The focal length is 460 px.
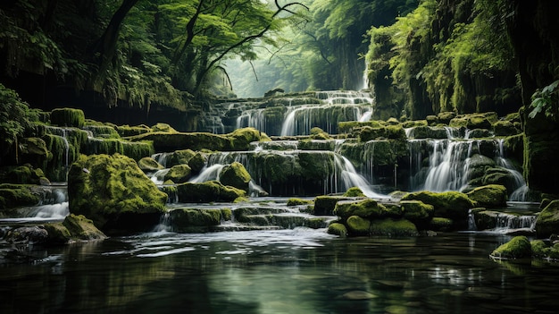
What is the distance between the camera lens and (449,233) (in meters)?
9.84

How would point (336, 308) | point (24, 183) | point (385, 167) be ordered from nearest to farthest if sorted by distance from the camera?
point (336, 308)
point (24, 183)
point (385, 167)

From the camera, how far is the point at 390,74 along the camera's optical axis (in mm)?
30500

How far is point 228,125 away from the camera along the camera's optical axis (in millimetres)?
33344

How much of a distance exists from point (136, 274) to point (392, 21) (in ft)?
129

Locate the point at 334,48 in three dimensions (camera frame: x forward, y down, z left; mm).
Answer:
(49594, -11634, -5913)

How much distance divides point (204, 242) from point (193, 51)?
26128 millimetres

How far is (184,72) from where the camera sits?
3250 centimetres

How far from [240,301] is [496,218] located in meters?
7.70

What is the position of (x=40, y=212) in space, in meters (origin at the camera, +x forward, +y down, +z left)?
(11.70, 1.41, 6.07)

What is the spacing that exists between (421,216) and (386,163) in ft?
27.7

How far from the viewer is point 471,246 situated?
7.71 metres

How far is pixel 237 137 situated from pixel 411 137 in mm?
7897

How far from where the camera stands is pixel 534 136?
1143cm

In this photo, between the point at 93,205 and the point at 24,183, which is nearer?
the point at 93,205

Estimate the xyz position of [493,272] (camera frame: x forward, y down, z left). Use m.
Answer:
(5.39, 1.35, -2.50)

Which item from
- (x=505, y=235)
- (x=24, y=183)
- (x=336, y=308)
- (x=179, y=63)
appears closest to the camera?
(x=336, y=308)

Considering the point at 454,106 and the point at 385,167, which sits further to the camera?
the point at 454,106

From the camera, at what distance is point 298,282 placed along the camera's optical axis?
4.96m

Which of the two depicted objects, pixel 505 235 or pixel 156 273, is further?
pixel 505 235

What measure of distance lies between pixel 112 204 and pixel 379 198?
7.81 m

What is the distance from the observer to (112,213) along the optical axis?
31.8 feet

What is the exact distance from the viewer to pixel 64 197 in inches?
505
